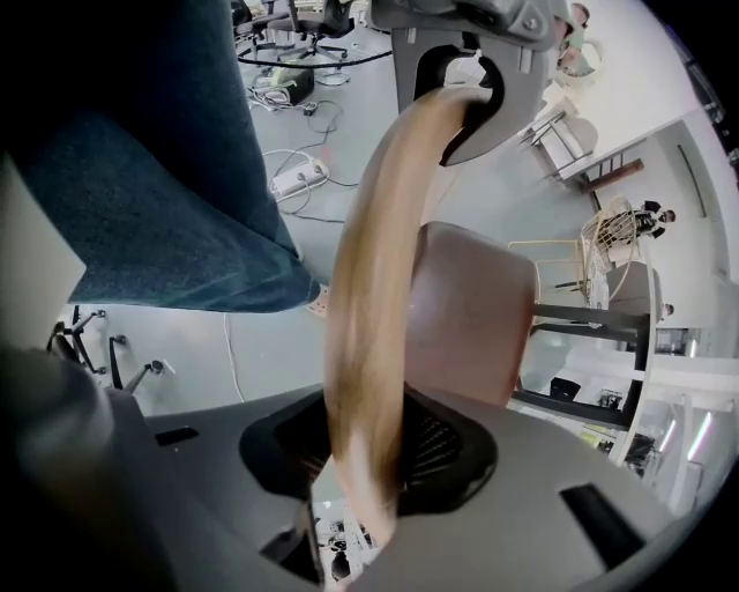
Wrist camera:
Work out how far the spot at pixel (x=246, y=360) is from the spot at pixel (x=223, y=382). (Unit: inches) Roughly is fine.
7

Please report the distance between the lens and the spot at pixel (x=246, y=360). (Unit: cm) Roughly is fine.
61

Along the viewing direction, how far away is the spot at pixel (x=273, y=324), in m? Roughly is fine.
0.64

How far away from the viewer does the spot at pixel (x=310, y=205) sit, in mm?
703

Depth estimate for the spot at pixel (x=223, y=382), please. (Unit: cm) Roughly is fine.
58

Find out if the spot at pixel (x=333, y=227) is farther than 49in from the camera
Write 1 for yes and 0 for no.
0

